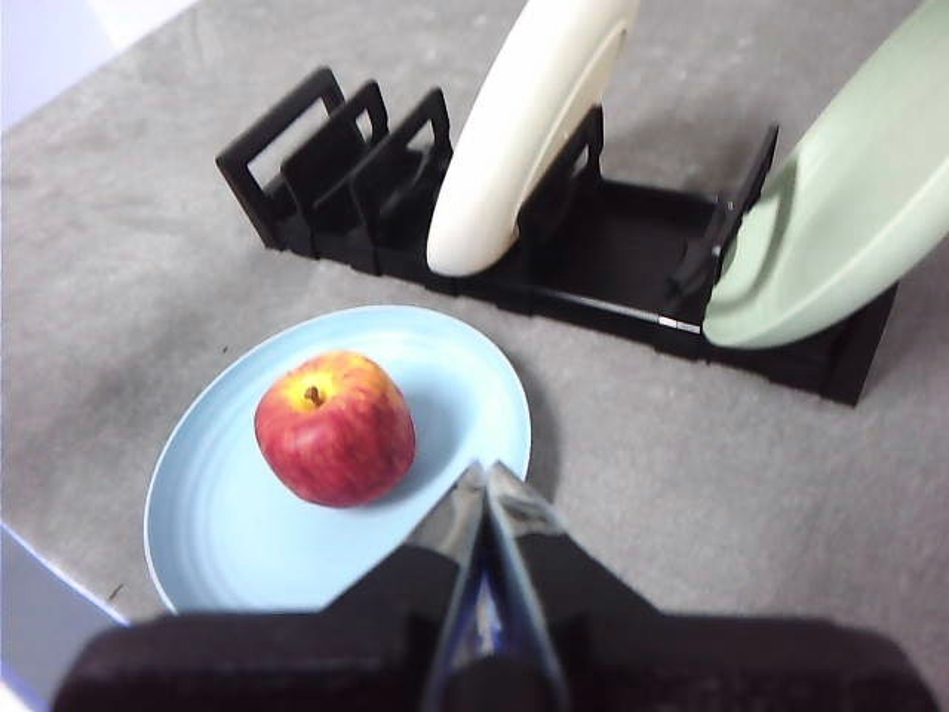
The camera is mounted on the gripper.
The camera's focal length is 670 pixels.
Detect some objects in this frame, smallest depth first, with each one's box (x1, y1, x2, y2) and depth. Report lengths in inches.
- white plate: [427, 0, 639, 276]; 11.0 in
- red apple: [255, 350, 415, 507]; 11.6 in
- light green plate: [704, 0, 949, 349]; 12.3 in
- light blue plate: [144, 306, 531, 611]; 13.6 in
- black dish rack: [216, 68, 897, 405]; 16.2 in

